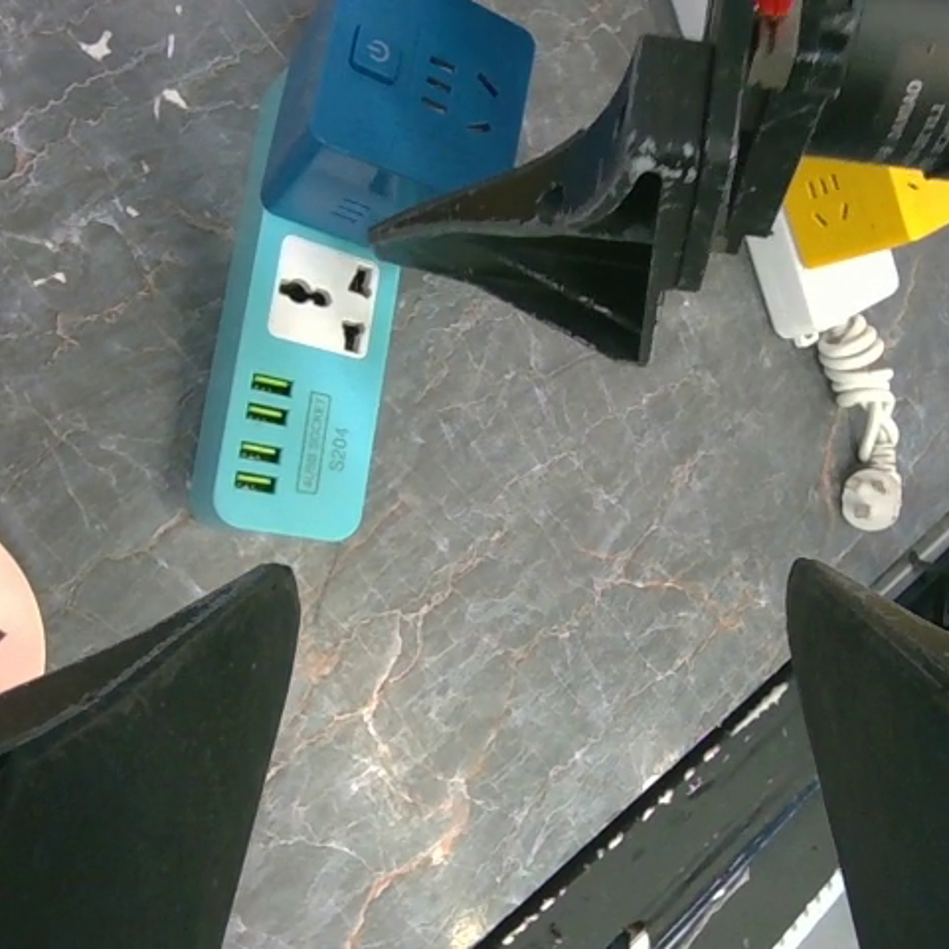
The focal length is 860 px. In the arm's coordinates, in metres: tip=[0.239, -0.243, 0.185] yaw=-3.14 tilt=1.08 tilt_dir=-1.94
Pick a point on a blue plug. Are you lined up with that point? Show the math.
Blue plug: pixel (398, 127)
Spot straight below the gripper: (255, 565)
Error right in the picture ~ 0.008 m
Error up in the picture ~ 0.118 m
Picture right, in the arm's axes = (cos(yaw), sin(yaw)) = (cos(-3.14), sin(-3.14)) = (-1.000, -0.002)
Picture up, in the arm's axes = (-sin(yaw), cos(yaw)) = (0.002, -1.000)
Move = error right * picture right + error up * picture up = 0.008 * (-1.000, -0.002) + 0.118 * (0.002, -1.000) = (-0.008, -0.118) m
Target = tip + move = (0.239, -0.243) + (-0.008, -0.118) = (0.231, -0.361) m
Distance to move = sqrt((-0.008)**2 + (-0.118)**2) = 0.118 m
Lined up (within 0.02 m)? 0.118 >= 0.02, so no
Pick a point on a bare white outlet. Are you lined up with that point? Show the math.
Bare white outlet: pixel (329, 277)
Spot straight below the gripper: (255, 565)
Error right in the picture ~ 0.011 m
Error up in the picture ~ 0.094 m
Picture right, in the arm's axes = (cos(yaw), sin(yaw)) = (cos(-3.14), sin(-3.14)) = (-1.000, -0.002)
Picture up, in the arm's axes = (-sin(yaw), cos(yaw)) = (0.002, -1.000)
Move = error right * picture right + error up * picture up = 0.011 * (-1.000, -0.002) + 0.094 * (0.002, -1.000) = (-0.011, -0.094) m
Target = tip + move = (0.239, -0.243) + (-0.011, -0.094) = (0.228, -0.337) m
Distance to move = sqrt((-0.011)**2 + (-0.094)**2) = 0.095 m
Lined up (within 0.02 m)? 0.095 >= 0.02, so no
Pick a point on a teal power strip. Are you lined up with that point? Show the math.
Teal power strip: pixel (281, 465)
Spot straight below the gripper: (255, 565)
Error right in the picture ~ -0.002 m
Error up in the picture ~ 0.032 m
Picture right, in the arm's axes = (cos(yaw), sin(yaw)) = (cos(-3.14), sin(-3.14)) = (-1.000, -0.002)
Picture up, in the arm's axes = (-sin(yaw), cos(yaw)) = (0.002, -1.000)
Move = error right * picture right + error up * picture up = -0.002 * (-1.000, -0.002) + 0.032 * (0.002, -1.000) = (0.002, -0.032) m
Target = tip + move = (0.239, -0.243) + (0.002, -0.032) = (0.241, -0.275) m
Distance to move = sqrt(0.002**2 + (-0.032)**2) = 0.032 m
Lined up (within 0.02 m)? 0.032 >= 0.02, so no
